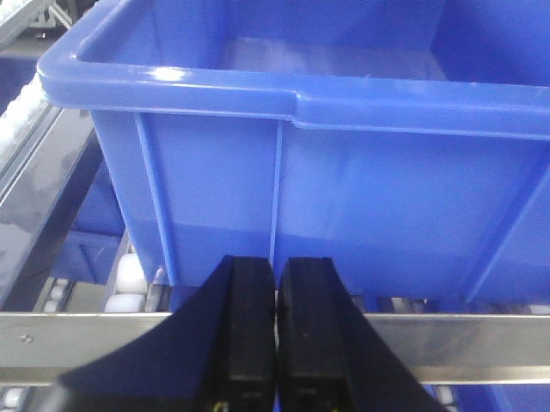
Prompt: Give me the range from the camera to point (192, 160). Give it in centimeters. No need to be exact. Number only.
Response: 23

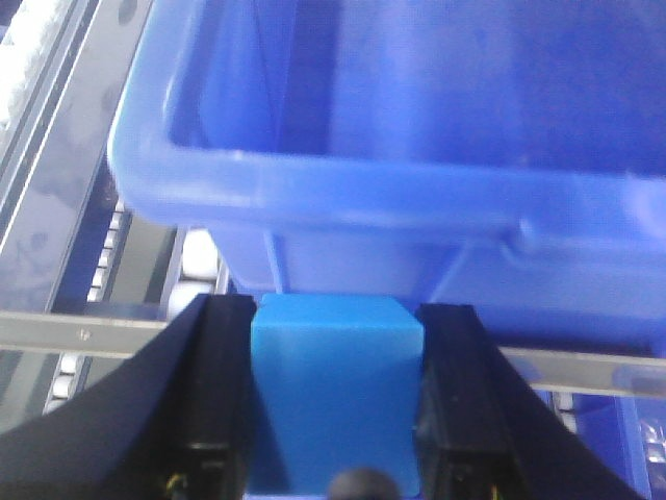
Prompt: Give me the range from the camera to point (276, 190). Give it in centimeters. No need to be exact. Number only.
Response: 14

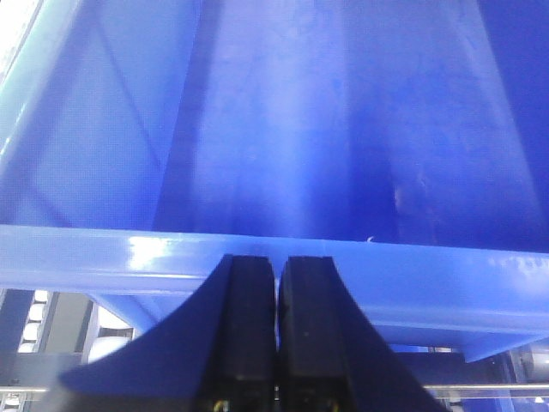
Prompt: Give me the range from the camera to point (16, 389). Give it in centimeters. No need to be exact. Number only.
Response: 28

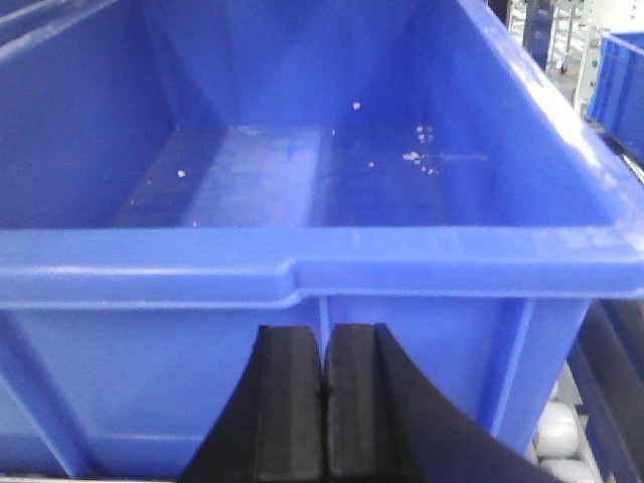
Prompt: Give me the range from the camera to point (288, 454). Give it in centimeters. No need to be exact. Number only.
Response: 7

